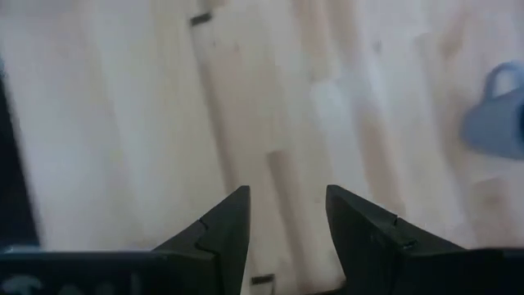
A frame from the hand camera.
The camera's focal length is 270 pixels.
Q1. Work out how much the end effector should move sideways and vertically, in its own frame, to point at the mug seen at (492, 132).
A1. Right 259 mm / down 35 mm

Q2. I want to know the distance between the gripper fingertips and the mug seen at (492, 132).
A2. Roughly 329 mm

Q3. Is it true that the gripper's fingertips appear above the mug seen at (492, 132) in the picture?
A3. No

